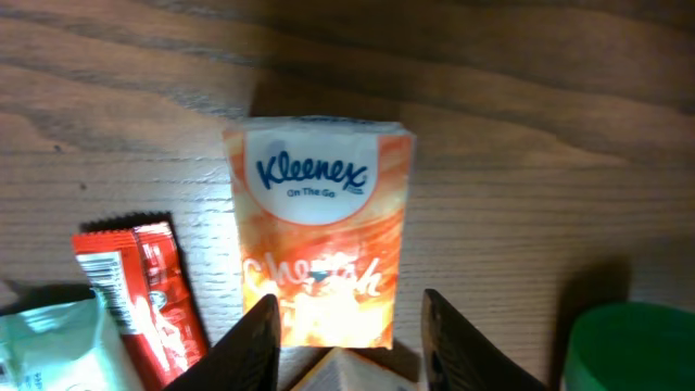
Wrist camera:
side shift to align with the orange-and-white tissue pack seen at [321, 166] (cm; positive means left) = 0.6
the mint-green packet seen at [63, 353] separation from fingertips (cm) = 10.0
the red snack bar seen at [126, 259] distance along gripper axis (cm) = 2.9
depth of the orange-and-white tissue pack (cm) = 9.5
the red snack bar seen at [126, 259] lateral position vs fingertips (cm; count left as positive) = 7.6
